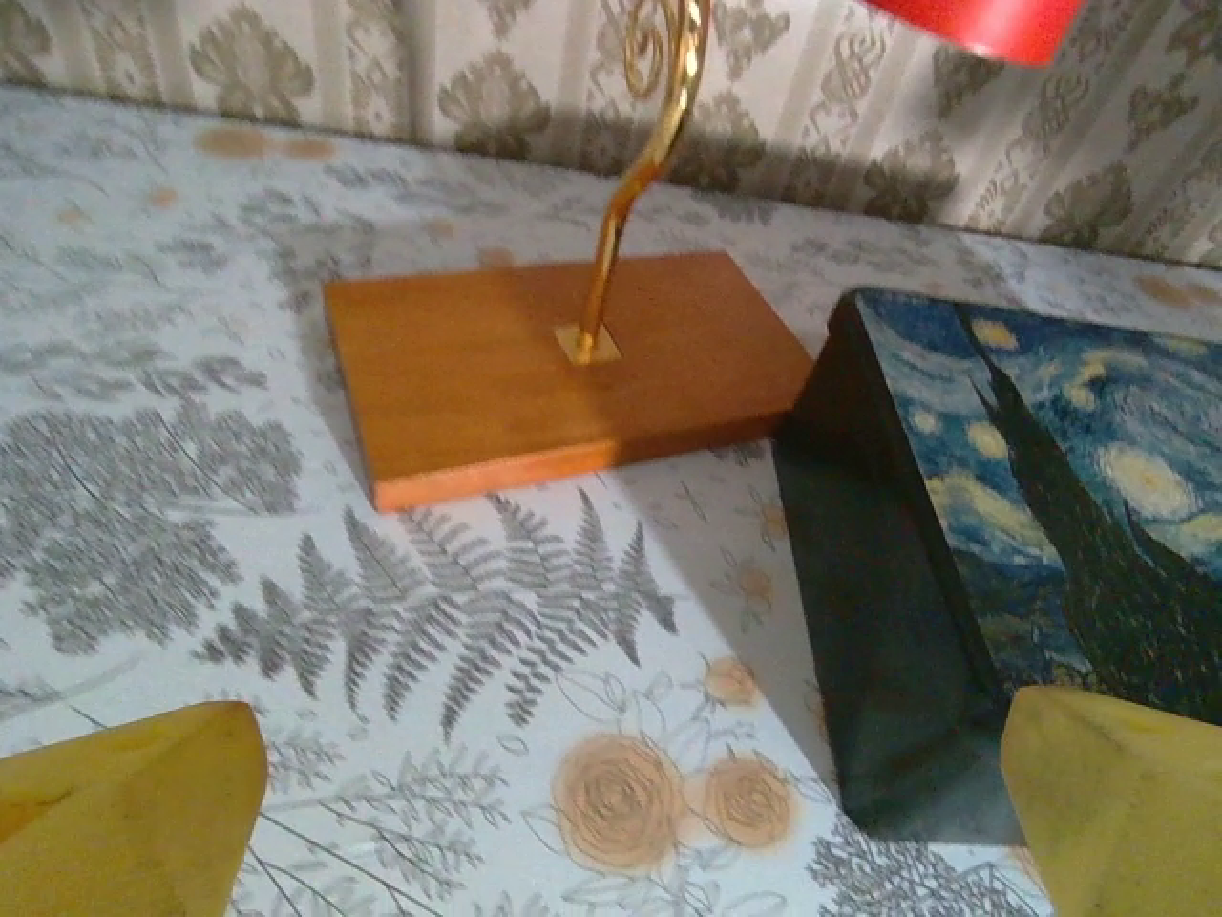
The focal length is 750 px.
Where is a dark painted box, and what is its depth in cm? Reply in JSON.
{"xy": [999, 476], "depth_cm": 22.5}
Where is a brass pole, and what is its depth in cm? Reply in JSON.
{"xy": [684, 37], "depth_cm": 22.0}
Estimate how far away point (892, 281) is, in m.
0.46
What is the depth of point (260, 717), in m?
0.22
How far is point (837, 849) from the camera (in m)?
0.23
